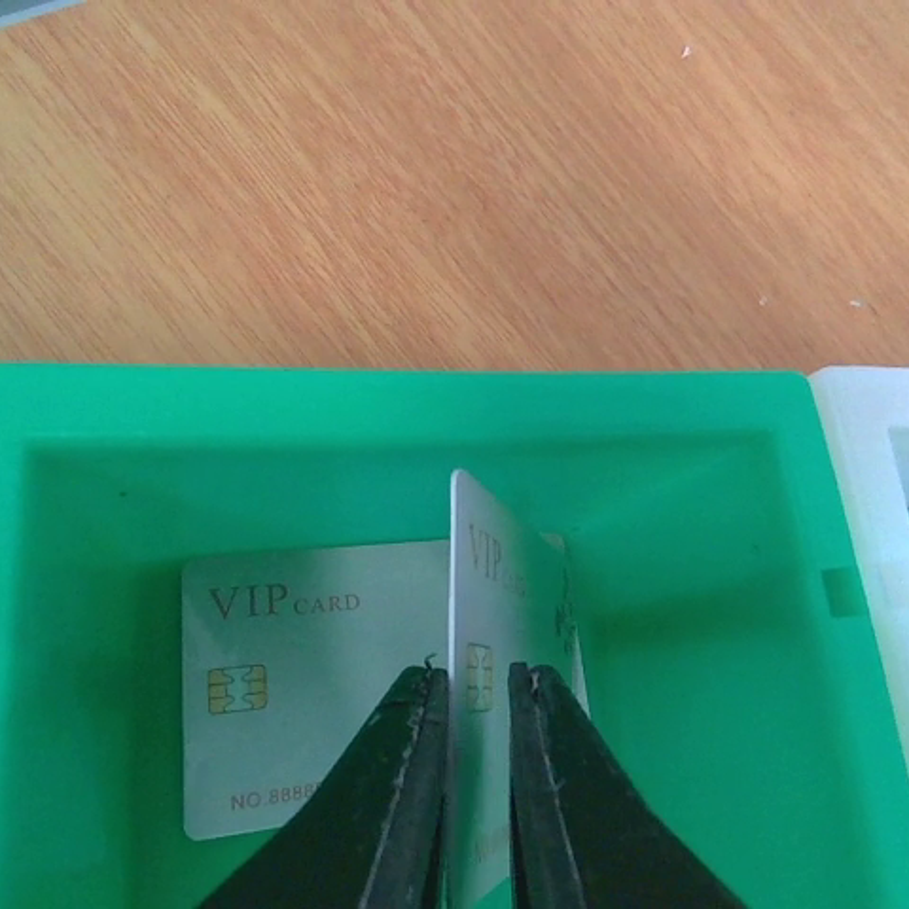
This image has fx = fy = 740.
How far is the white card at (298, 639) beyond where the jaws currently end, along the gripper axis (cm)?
About 5.0 cm.

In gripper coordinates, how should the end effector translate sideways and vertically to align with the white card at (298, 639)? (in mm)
Shift 38 mm left and 31 mm down.

